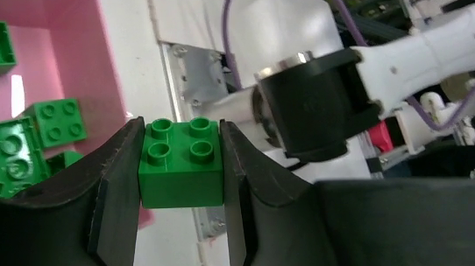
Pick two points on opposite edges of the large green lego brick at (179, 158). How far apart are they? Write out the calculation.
Real span: about 3.4 cm
Opposite edges: (179, 123), (181, 206)
Apparent span = sqrt((181 - 179)^2 + (206 - 123)^2) = 83 px
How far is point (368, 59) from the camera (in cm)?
27.4
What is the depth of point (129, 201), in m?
0.110
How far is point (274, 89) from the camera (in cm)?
27.5
